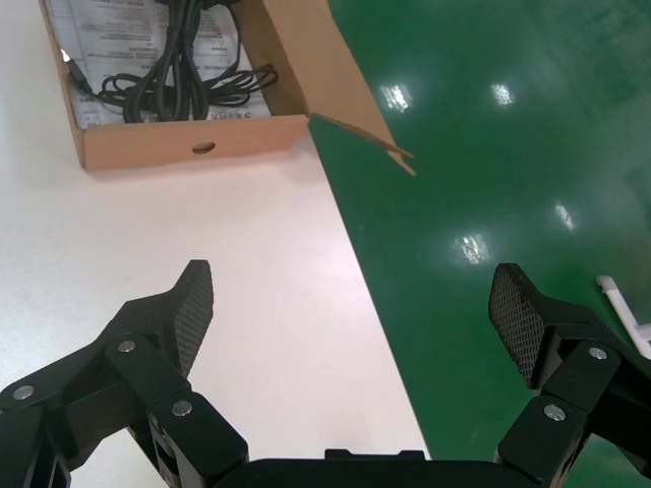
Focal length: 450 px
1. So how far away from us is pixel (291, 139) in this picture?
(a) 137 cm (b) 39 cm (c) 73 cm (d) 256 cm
b
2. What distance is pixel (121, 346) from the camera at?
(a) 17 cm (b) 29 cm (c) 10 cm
c
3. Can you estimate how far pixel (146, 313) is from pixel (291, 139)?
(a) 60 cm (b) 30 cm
b
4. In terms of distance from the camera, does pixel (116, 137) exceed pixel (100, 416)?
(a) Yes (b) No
a
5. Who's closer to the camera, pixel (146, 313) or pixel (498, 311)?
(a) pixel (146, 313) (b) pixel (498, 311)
a
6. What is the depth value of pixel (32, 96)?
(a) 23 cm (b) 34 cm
b
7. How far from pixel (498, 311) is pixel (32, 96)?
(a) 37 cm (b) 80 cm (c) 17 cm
a
